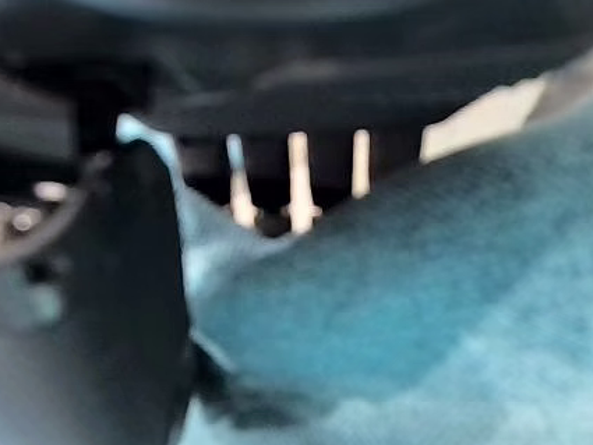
Question: How much distance separates the camera from point <154, 331>? Use inches. Reply in plain English.
Answer: The distance from the camera to point <154, 331> comes out to 2.9 inches.

Question: Estimate the distance from the camera to point <422, 137>. Use inches. Reply in plain English.
Answer: The distance from the camera to point <422, 137> comes out to 4.1 inches.

Question: Depth comparison between point <346, 190> and point <335, 264>: which is farther? Reply in plain English.
Answer: Of point <346, 190> and point <335, 264>, the more remote from the camera is point <346, 190>.

Question: For the log: distance between point <422, 137> and point <144, 366>? Use inches. Reply in plain English.
Answer: The 3D distance between point <422, 137> and point <144, 366> comes to 3.1 inches.

Question: I want to know how far point <144, 366> is from the camera. Use inches. Reply in plain English.
Answer: In camera coordinates, point <144, 366> has a depth of 2.8 inches.

Question: How far back from the lens is point <462, 265>? Use inches. Reply in plain English.
Answer: The camera is separated from point <462, 265> by 3.1 inches.

Question: How far away does point <328, 77> sit from the point where this was shot? Use inches. Reply in plain English.
Answer: Looking through the camera, point <328, 77> is about 2.4 inches away.

